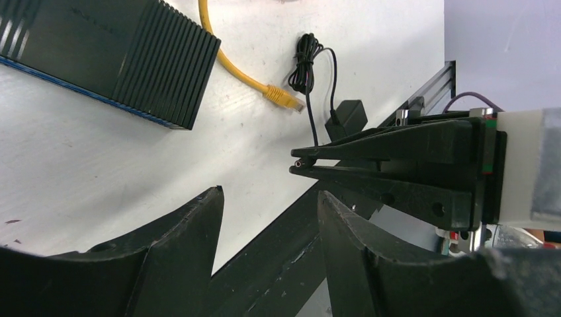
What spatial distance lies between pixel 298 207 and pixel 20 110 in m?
0.247

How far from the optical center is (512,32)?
56.6cm

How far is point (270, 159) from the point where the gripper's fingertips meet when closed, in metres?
0.131

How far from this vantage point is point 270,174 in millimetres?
282

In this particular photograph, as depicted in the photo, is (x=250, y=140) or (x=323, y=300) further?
(x=323, y=300)

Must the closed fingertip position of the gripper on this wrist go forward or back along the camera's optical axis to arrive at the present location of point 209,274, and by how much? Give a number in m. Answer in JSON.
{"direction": "back", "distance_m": 0.025}

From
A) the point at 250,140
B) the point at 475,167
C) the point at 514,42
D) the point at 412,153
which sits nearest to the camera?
the point at 475,167

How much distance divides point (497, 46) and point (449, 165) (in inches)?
24.17

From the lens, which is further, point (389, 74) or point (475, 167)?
point (389, 74)

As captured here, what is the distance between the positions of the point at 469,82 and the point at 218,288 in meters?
0.708

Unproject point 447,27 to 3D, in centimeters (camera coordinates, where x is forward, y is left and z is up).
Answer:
(63.1, -37.6, 30.1)

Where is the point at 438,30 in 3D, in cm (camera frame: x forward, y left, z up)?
(57.0, -32.1, 26.6)

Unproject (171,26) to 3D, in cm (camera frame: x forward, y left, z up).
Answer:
(16.7, 6.3, 8.0)

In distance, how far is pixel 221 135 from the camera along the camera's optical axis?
0.236 m

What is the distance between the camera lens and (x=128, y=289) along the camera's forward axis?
2.34 inches

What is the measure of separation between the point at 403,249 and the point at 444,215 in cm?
9.5

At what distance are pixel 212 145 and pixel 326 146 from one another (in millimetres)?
91

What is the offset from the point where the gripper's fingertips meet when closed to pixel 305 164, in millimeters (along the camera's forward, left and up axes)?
(68, -25, 15)

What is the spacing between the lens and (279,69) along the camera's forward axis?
0.271 meters

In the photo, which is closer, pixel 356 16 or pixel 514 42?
pixel 356 16

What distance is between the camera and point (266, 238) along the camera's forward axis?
0.291 meters

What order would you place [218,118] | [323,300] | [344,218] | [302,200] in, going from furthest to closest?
[323,300] → [302,200] → [218,118] → [344,218]

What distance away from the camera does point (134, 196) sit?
7.54 inches

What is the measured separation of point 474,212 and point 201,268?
13.6cm

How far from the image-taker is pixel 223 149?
23.9 centimetres

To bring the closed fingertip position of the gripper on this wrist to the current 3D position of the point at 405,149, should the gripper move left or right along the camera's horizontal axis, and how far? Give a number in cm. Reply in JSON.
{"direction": "right", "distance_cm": 8.1}

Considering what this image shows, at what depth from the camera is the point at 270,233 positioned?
29.4cm
